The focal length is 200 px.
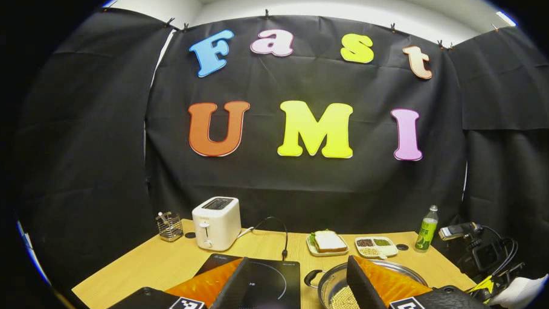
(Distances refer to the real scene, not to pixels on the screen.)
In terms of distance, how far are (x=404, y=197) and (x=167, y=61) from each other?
148.4 cm

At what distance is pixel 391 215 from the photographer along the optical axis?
0.728m

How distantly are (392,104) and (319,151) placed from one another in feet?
1.447

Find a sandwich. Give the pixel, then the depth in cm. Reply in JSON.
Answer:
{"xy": [328, 242], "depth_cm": 55.2}

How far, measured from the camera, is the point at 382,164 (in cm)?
74.7

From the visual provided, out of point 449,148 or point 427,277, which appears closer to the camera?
point 427,277

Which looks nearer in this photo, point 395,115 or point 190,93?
point 395,115

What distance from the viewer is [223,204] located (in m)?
0.624

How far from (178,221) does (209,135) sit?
437mm

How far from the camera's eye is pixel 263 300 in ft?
0.914

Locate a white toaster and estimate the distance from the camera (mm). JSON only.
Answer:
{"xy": [216, 222], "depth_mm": 529}

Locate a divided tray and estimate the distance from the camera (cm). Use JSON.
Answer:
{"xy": [376, 247], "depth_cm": 50.7}

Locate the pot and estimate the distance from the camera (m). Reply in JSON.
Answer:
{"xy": [333, 289], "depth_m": 0.297}

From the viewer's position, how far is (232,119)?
832mm

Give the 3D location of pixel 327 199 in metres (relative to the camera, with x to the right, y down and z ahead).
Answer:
(0.223, 0.215, 0.771)

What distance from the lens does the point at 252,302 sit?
270 mm

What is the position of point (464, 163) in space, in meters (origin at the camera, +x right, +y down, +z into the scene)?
(0.981, 0.008, 0.644)

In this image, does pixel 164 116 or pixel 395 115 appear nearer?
pixel 395 115

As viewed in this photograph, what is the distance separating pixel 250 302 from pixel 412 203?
0.842m

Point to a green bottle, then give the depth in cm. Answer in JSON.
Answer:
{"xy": [427, 229], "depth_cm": 42.4}

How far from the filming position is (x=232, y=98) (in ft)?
2.755

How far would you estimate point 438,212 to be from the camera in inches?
26.20

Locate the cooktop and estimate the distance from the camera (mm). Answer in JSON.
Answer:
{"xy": [266, 302], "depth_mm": 275}
